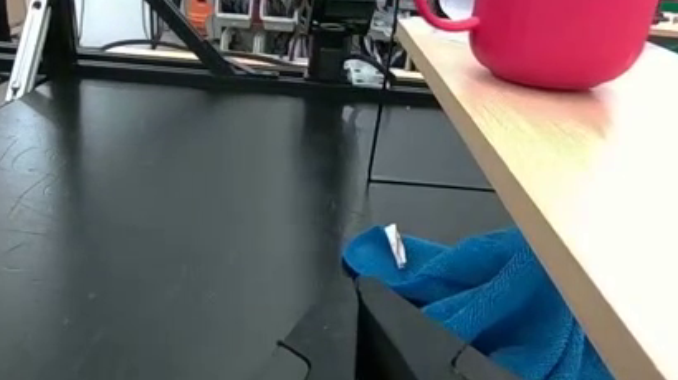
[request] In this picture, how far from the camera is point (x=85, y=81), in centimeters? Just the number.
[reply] 70.2
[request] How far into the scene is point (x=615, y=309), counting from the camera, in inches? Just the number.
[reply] 4.8
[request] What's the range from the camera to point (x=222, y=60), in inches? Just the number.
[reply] 28.9
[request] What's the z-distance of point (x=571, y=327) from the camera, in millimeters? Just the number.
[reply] 285
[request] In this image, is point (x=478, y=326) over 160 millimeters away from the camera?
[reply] Yep
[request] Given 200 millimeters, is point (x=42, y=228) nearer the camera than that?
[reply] Nope
